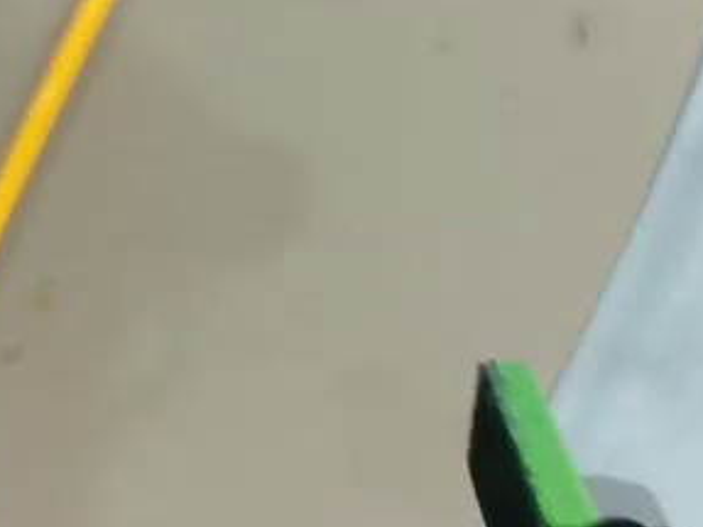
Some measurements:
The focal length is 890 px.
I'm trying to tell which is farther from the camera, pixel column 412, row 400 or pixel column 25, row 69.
pixel column 412, row 400
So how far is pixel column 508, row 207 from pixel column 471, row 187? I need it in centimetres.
2.1
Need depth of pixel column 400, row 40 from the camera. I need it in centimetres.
29.9
